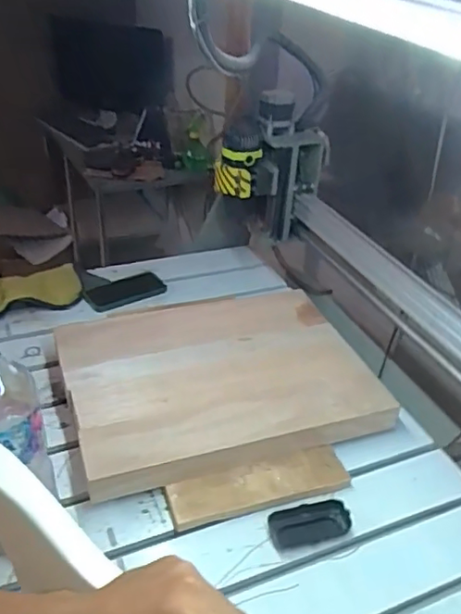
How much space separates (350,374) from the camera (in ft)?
3.211

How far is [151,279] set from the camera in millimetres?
1298

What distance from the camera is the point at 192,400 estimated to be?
881mm

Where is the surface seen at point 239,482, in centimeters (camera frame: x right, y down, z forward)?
(1.2, 24.6, 81.5)

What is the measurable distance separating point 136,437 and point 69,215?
5.415ft

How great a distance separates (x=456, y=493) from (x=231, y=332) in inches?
17.64

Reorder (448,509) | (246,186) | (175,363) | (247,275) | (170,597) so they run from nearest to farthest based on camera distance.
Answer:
(170,597) < (448,509) < (175,363) < (246,186) < (247,275)

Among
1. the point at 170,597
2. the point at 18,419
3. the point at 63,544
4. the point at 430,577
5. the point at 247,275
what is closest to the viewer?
the point at 170,597

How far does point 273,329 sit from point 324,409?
0.231 meters

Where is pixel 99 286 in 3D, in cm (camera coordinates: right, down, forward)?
(-27.3, -4.2, 124.3)

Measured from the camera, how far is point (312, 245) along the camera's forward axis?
1254mm

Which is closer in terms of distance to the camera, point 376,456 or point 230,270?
point 376,456

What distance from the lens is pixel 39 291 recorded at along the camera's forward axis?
120.6 cm

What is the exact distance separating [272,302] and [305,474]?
405 millimetres

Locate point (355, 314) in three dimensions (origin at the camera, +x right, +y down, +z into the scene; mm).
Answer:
(298, 18, 1402)

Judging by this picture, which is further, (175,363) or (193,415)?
(175,363)

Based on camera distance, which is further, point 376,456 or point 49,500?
point 376,456

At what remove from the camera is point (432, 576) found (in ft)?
2.399

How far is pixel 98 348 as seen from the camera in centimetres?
98.7

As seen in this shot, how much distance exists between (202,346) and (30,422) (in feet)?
1.345

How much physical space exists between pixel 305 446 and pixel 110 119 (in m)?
1.597

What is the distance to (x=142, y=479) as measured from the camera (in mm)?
787

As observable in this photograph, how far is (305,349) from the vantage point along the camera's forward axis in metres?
1.028
